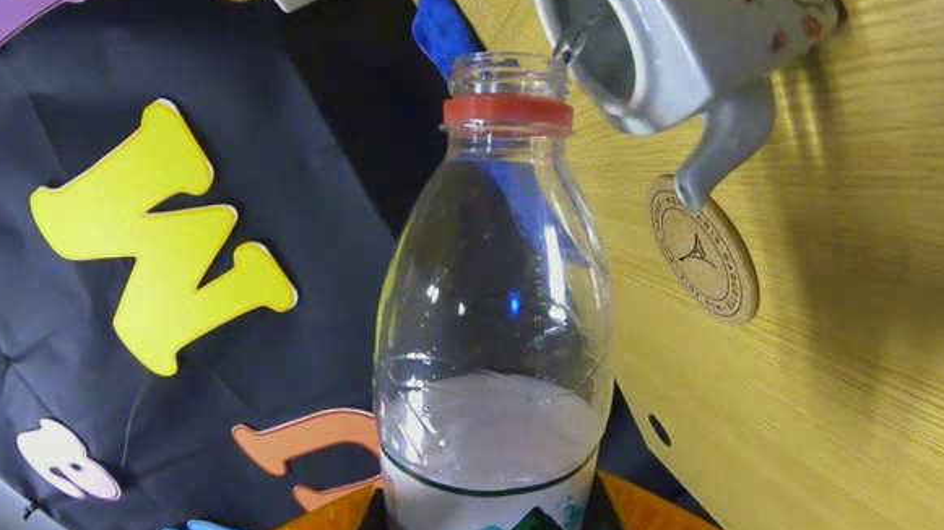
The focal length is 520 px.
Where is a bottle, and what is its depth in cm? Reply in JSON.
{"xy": [489, 364], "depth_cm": 10.2}
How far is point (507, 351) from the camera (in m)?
0.10
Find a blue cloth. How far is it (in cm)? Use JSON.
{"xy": [447, 39], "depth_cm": 49.9}
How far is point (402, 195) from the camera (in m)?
0.62
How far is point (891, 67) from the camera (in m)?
0.11
